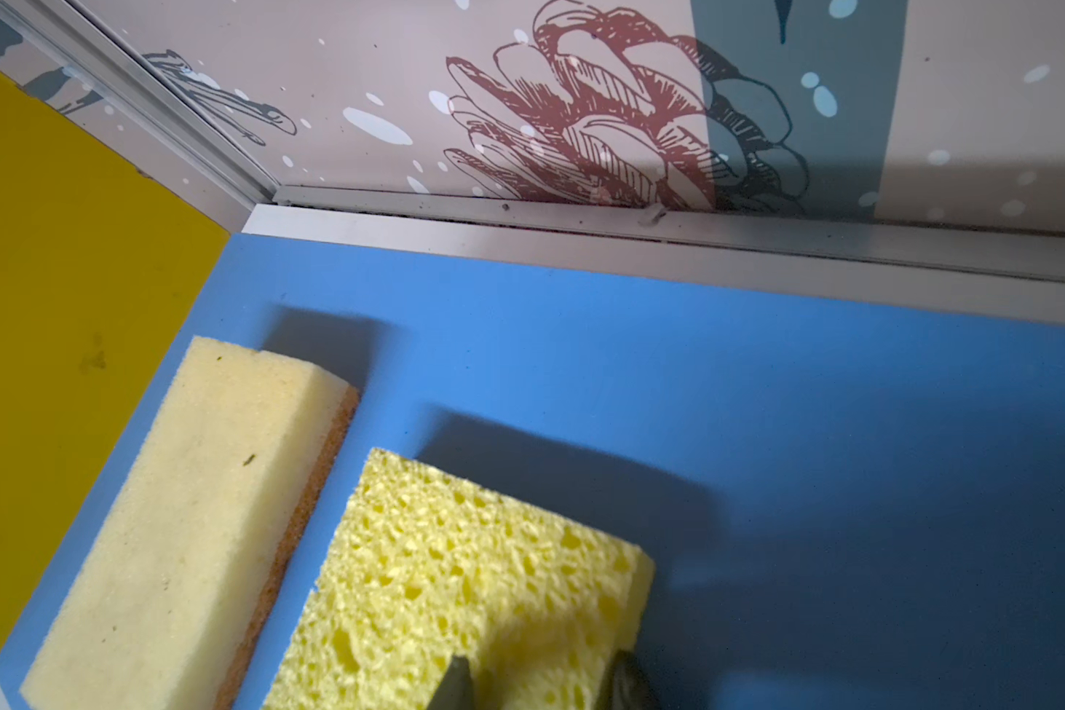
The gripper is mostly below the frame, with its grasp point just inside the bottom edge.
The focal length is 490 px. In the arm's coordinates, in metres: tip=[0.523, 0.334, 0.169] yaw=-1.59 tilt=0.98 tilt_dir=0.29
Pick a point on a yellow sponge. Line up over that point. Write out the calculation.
Yellow sponge: at (435, 574)
Going straight down, the gripper lands at: (536, 679)
Gap right in the picture ~ -0.020 m
Gap up in the picture ~ 0.019 m
Picture right, in the arm's axes = (cos(yaw), sin(yaw)) = (cos(-1.59), sin(-1.59)) = (-0.019, -1.000)
Picture up, in the arm's axes = (-sin(yaw), cos(yaw)) = (1.000, -0.019)
Move = gap right * picture right + gap up * picture up = -0.020 * (-0.019, -1.000) + 0.019 * (1.000, -0.019) = (0.019, 0.020) m
Goal = tip + move = (0.523, 0.334) + (0.019, 0.020) = (0.542, 0.354) m
Length of the move = sqrt(0.019**2 + 0.020**2) = 0.028 m
Lined up before moving (within 0.02 m)? 0.028 >= 0.02, so no
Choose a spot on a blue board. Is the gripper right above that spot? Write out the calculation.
Blue board: at (828, 422)
Going straight down, the gripper lands at: (536, 679)
Gap right in the picture ~ 0.060 m
Gap up in the picture ~ 0.042 m
Picture right, in the arm's axes = (cos(yaw), sin(yaw)) = (cos(-1.59), sin(-1.59)) = (-0.019, -1.000)
Picture up, in the arm's axes = (-sin(yaw), cos(yaw)) = (1.000, -0.019)
Move = gap right * picture right + gap up * picture up = 0.060 * (-0.019, -1.000) + 0.042 * (1.000, -0.019) = (0.041, -0.061) m
Goal = tip + move = (0.523, 0.334) + (0.041, -0.061) = (0.564, 0.273) m
Length of the move = sqrt(0.041**2 + (-0.061)**2) = 0.073 m
Lined up (within 0.02 m)? 0.073 >= 0.02, so no
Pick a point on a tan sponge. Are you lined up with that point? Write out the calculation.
Tan sponge: at (200, 545)
Going straight down, the gripper lands at: (536, 679)
Gap right in the picture ~ -0.101 m
Gap up in the picture ~ 0.030 m
Picture right, in the arm's axes = (cos(yaw), sin(yaw)) = (cos(-1.59), sin(-1.59)) = (-0.019, -1.000)
Picture up, in the arm's axes = (-sin(yaw), cos(yaw)) = (1.000, -0.019)
Move = gap right * picture right + gap up * picture up = -0.101 * (-0.019, -1.000) + 0.030 * (1.000, -0.019) = (0.032, 0.100) m
Goal = tip + move = (0.523, 0.334) + (0.032, 0.100) = (0.555, 0.434) m
Length of the move = sqrt(0.032**2 + 0.100**2) = 0.105 m
Lined up (within 0.02 m)? 0.105 >= 0.02, so no
